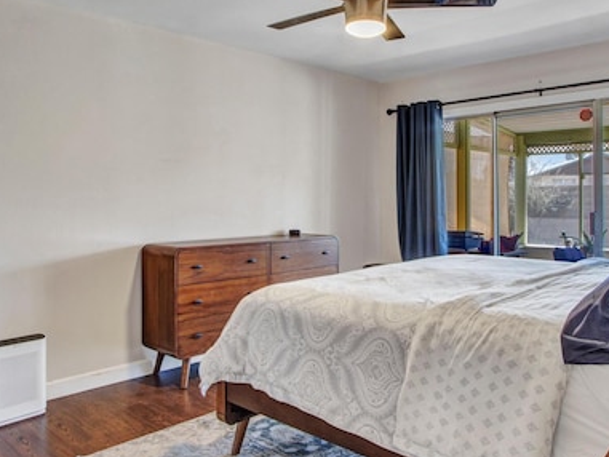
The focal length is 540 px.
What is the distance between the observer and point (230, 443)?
9.10 ft

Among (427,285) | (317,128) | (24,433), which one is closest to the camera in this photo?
(427,285)

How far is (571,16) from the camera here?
132 inches

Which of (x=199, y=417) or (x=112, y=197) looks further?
(x=112, y=197)

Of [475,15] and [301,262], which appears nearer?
[475,15]

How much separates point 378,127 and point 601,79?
7.30 feet

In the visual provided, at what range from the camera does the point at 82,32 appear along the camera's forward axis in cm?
353

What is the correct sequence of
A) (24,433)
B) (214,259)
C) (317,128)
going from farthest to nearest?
(317,128), (214,259), (24,433)

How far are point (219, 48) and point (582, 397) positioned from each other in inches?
142

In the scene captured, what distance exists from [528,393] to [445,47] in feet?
10.8

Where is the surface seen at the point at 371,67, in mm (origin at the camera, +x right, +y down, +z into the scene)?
(633, -1504, 4884)

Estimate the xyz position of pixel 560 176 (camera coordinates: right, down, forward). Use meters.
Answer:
(2.23, -0.45, 4.48)

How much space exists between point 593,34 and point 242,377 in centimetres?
342

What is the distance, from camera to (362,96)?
17.5 ft

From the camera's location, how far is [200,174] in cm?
416

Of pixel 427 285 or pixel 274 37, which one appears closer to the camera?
pixel 427 285

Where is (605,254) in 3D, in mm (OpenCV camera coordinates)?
(2441, 214, 4199)

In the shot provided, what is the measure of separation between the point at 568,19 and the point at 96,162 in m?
3.31

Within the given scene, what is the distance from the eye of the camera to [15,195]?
3.35 meters

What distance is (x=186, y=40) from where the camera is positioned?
401cm

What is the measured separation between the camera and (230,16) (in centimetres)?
354

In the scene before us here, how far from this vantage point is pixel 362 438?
2017 mm

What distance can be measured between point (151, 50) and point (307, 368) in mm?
2707
